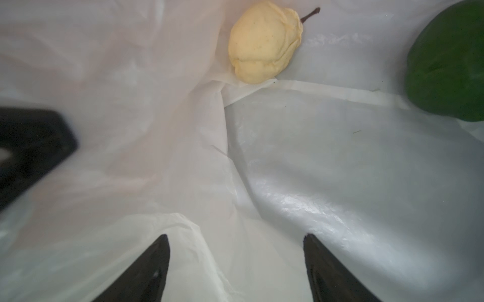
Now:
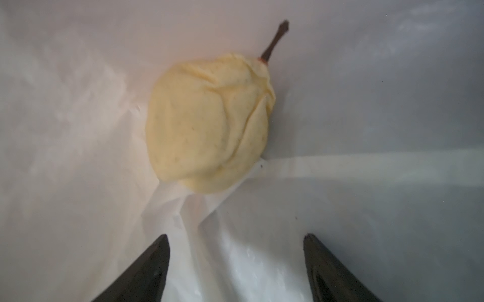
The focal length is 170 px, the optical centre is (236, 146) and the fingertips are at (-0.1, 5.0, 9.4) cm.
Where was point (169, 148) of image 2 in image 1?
[257, 40]
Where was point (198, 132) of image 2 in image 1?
[274, 38]
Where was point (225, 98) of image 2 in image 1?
[286, 29]
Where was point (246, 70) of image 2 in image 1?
[296, 21]
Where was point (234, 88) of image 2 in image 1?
[290, 27]
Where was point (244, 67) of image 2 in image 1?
[296, 19]
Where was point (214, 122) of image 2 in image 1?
[280, 37]
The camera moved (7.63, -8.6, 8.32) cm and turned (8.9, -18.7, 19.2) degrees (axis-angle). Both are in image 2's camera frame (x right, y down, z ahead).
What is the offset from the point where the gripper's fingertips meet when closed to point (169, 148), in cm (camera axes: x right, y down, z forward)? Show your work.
Same point in image 1: (257, 40)
Lens distortion: small
With the camera's turn undone = (257, 40) rotated by (-8.9, 18.7, -19.2) degrees = (280, 58)
Disparity in x = 280 - 169 = 111 px
Pixels from centre = 280 - 236 = 44 px
Depth = (focal length × move right - pixels from centre × move ahead) / disparity = (170 × 7.63 - 44 × 8.32) / 111 = (1297.1 - 366.08) / 111 = 931.02 / 111 = 8.4 cm
Right of the camera = (x - centre x) × depth / focal length = (169 - 236) × 8.4 / 170 = -3.3 cm
Down from the camera = (y - centre y) × depth / focal length = (148 - 146) × 8.4 / 170 = 0.1 cm
Offset = (right, down, depth) - fingertips = (-3.3, 0.1, 8.4) - (-0.1, 5.0, 9.4) = (-3.2, -4.9, -1.0) cm
Is that point where the fingertips would close? no
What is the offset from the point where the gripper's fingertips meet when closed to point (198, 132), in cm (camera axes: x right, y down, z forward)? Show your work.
Same point in image 1: (274, 38)
Lens distortion: small
With the camera's turn undone = (274, 38) rotated by (-8.9, 18.7, -19.2) degrees = (295, 48)
Disparity in x = 295 - 198 = 97 px
Pixels from centre = 295 - 236 = 59 px
Depth = (focal length × move right - pixels from centre × move ahead) / disparity = (170 × 7.63 - 59 × 8.32) / 97 = (1297.1 - 490.88) / 97 = 806.22 / 97 = 8.3 cm
Right of the camera = (x - centre x) × depth / focal length = (198 - 236) × 8.3 / 170 = -1.9 cm
Down from the camera = (y - centre y) × depth / focal length = (132 - 146) × 8.3 / 170 = -0.7 cm
Offset = (right, down, depth) - fingertips = (-1.9, -0.7, 8.3) - (-0.1, 5.0, 9.4) = (-1.8, -5.7, -1.1) cm
Is that point where the fingertips would close? no
